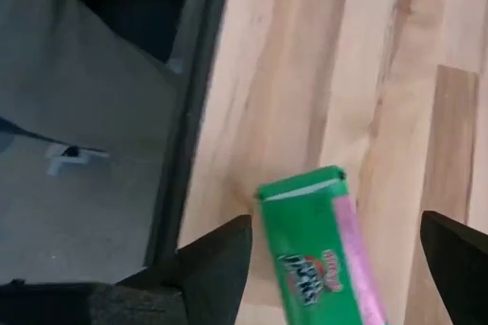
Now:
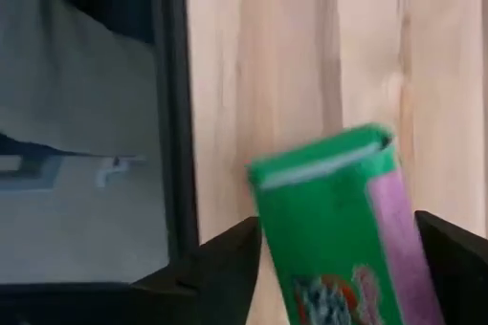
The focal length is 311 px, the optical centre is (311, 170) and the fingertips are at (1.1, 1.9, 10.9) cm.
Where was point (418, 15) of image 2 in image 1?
[388, 100]
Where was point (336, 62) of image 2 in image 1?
[323, 120]
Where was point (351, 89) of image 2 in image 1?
[330, 143]
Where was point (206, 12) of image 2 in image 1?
[229, 57]
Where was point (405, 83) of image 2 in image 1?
[371, 148]
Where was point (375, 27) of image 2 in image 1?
[357, 101]
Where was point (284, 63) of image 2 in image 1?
[283, 111]
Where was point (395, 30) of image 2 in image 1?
[371, 106]
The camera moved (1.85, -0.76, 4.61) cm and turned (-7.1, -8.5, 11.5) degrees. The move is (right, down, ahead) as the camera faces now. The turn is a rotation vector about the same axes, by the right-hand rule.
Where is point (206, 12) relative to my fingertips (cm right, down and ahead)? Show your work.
Same point in image 1: (229, 57)
Lens distortion: small
With the camera's turn undone = (229, 57) rotated by (7.1, 8.5, -11.5) degrees = (249, 31)
Parallax in x = 249 - 206 = 43 px
Pixels from centre = 249 - 311 = -62 px
Depth = (focal length * move right - pixels from centre * move ahead) / parallax = (311 * 1.85 - (-62) * 4.61) / 43 = (575.35 - (-285.82)) / 43 = 861.17 / 43 = 20.0 cm
Right of the camera ~ -6.9 cm
Down from the camera ~ -10.3 cm
From the fingertips = (right, down, depth) - fingertips = (-6.9, -10.3, 20.0) - (1.1, 1.9, 10.9) = (-8.0, -12.2, 9.1) cm
Between the fingers? no
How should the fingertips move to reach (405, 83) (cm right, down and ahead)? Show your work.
Same point in image 1: (371, 148)
Lens distortion: small
With the camera's turn undone = (371, 148) rotated by (7.1, 8.5, -11.5) degrees = (412, 90)
Parallax in x = 412 - 405 = 7 px, too small to triangulate
Depth ~ 19.4 cm
Right of the camera = (x - centre x) * depth / focal length = (405 - 311) * 19.4 / 311 = 5.9 cm
Down from the camera = (y - centre y) * depth / focal length = (83 - 170) * 19.4 / 311 = -5.4 cm
From the fingertips = (right, down, depth) - fingertips = (5.9, -5.4, 19.4) - (1.1, 1.9, 10.9) = (4.8, -7.3, 8.5) cm
Between the fingers? no
